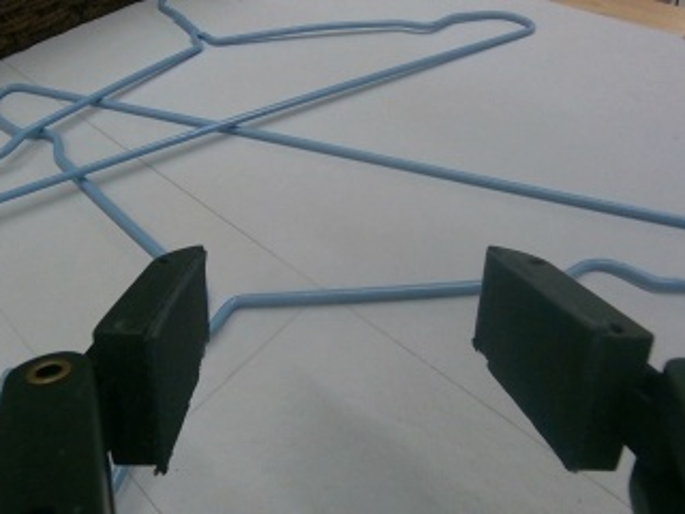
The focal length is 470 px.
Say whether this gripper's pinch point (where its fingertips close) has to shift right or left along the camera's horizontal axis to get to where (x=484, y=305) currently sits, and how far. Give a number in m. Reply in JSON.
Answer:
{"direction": "right", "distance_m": 0.032}

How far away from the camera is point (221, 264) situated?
0.627 feet

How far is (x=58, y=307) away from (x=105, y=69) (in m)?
0.183

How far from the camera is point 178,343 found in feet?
0.250

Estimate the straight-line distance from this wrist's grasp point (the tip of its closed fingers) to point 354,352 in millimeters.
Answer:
63

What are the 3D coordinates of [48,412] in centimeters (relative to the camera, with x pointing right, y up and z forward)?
(-3.7, -1.9, 5.5)

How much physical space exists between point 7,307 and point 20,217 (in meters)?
0.052

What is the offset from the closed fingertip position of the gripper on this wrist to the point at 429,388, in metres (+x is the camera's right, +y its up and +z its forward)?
(0.030, -0.038, 0.048)

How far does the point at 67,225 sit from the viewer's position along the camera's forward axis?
0.202m

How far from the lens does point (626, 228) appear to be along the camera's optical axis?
21.1cm

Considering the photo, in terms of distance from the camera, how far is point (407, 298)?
183 mm

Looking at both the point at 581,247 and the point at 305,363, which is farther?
the point at 581,247

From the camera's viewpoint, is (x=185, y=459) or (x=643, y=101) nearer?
(x=185, y=459)

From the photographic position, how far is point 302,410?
6.07 inches

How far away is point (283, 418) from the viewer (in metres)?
0.152

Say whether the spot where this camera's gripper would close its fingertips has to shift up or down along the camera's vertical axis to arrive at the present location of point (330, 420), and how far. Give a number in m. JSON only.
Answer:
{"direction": "down", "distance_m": 0.047}

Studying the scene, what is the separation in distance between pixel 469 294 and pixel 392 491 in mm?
80

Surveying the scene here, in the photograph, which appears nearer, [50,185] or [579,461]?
[579,461]

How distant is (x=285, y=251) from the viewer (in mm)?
196

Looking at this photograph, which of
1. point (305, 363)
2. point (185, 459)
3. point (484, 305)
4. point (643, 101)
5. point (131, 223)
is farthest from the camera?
point (643, 101)

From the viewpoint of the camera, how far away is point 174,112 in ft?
0.846

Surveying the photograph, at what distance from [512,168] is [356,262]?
97mm

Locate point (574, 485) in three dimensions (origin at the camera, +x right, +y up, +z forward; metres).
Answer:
(0.068, -0.067, 0.143)

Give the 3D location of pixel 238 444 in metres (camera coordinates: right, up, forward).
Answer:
(-0.033, -0.060, 0.146)

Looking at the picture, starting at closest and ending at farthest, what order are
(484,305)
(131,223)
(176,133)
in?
(484,305), (131,223), (176,133)

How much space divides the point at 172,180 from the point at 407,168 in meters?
0.115
